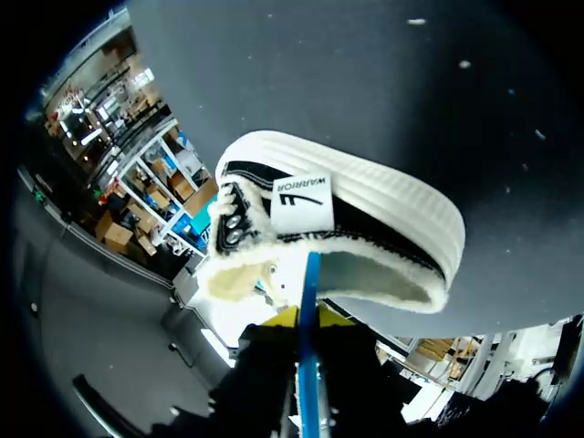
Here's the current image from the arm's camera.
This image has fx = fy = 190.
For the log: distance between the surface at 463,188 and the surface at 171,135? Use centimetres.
Just about 277.8cm.
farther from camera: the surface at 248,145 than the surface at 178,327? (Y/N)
N
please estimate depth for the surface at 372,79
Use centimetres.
6.3cm.
